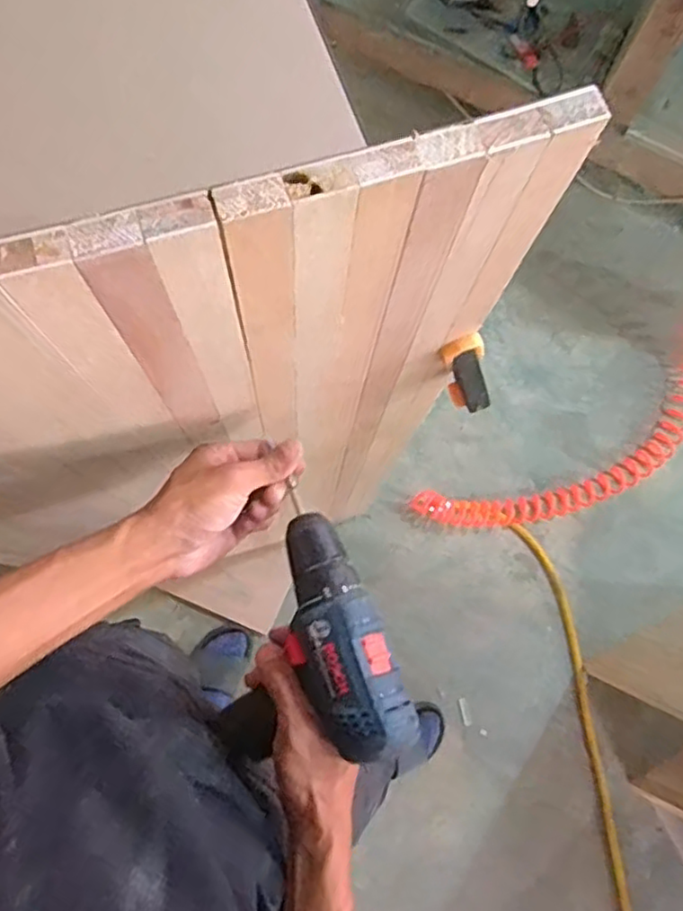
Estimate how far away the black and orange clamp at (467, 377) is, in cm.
54.5
